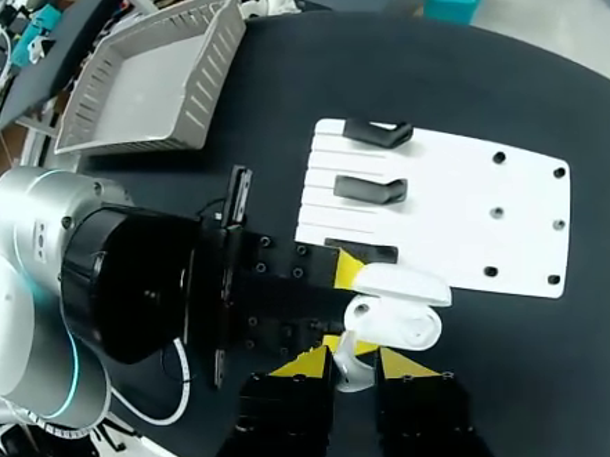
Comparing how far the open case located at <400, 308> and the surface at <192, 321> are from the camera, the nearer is the open case located at <400, 308>.
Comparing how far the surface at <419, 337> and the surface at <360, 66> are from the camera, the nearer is the surface at <419, 337>.
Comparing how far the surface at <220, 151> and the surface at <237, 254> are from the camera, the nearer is the surface at <237, 254>.
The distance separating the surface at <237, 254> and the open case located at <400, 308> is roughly 8.8cm.
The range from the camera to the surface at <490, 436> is 22.7cm.
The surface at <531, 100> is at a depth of 25.1cm.
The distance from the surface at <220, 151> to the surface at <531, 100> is 39.5cm.
